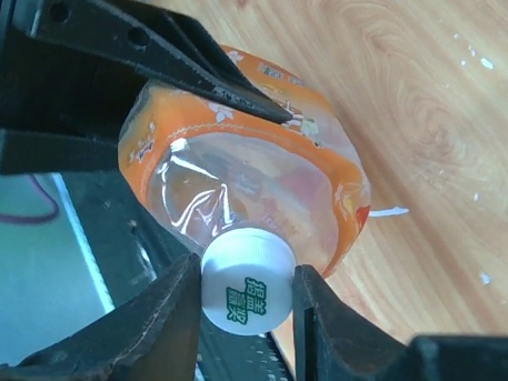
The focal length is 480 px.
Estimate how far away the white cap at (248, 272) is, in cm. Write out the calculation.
Physical size: about 3.2 cm
Opposite edges: (248, 228), (248, 334)
Size in the image = 334 - 228 = 106 px
Depth = focal length * physical size / size in the image = 480 * 3.2 / 106 = 14.5 cm
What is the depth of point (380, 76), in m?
0.312
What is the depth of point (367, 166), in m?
0.310
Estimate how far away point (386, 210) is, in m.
0.300
